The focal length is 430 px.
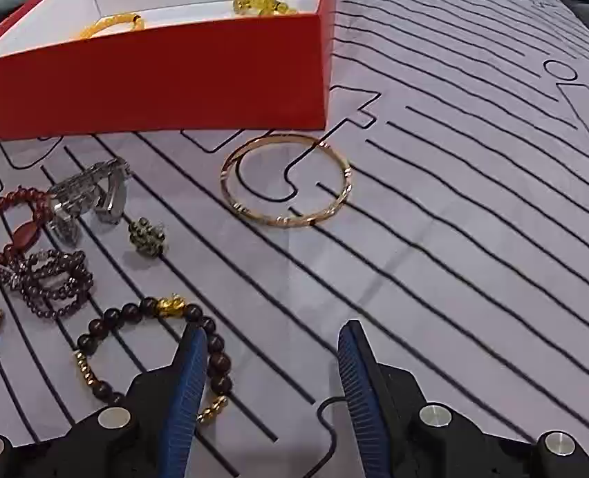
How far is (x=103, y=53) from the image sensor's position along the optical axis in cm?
18.5

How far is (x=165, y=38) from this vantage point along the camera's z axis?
0.18m

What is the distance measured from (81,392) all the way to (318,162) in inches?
5.92

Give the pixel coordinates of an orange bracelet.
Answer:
(113,26)

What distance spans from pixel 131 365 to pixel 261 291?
60 millimetres

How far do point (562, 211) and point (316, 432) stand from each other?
0.15 meters

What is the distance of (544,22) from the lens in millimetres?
290

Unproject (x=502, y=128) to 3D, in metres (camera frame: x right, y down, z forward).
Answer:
(0.115, -0.060, 0.211)

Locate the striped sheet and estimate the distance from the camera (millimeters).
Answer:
[511, 251], 168 millimeters

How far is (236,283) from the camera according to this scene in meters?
0.17

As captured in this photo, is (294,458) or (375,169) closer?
(294,458)

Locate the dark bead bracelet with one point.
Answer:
(158, 354)

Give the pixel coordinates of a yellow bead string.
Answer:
(262, 5)

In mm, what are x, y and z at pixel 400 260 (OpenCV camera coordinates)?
(44, 9, 172)

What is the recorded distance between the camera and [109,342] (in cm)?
16.1

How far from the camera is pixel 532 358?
141 millimetres

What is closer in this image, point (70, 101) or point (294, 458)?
point (294, 458)

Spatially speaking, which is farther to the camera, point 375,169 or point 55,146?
point 55,146

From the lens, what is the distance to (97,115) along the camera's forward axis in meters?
0.22

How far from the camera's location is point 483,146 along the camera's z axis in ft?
0.67

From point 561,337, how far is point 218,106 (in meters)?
0.19
